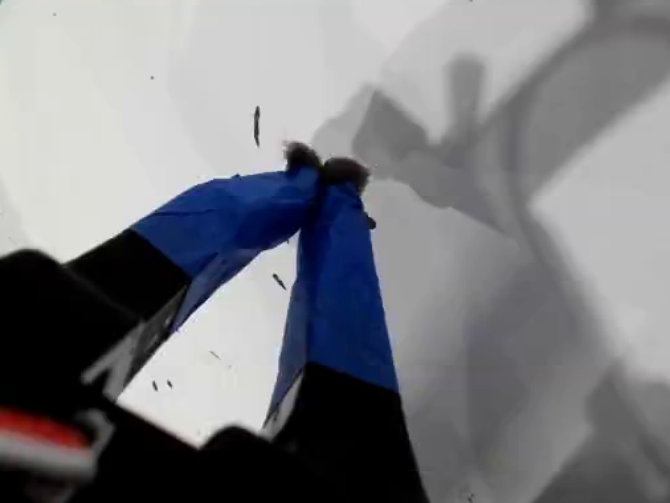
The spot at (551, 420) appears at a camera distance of 0.171 m.
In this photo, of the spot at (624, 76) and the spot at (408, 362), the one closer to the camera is the spot at (624, 76).
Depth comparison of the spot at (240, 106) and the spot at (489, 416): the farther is the spot at (240, 106).
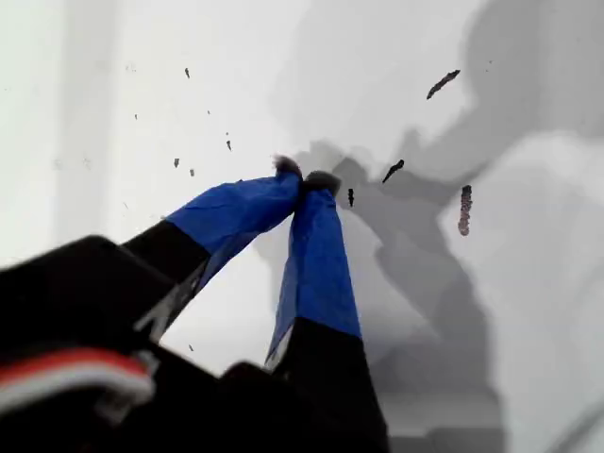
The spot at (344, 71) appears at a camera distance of 0.165 m.
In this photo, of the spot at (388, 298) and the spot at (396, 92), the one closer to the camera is the spot at (396, 92).
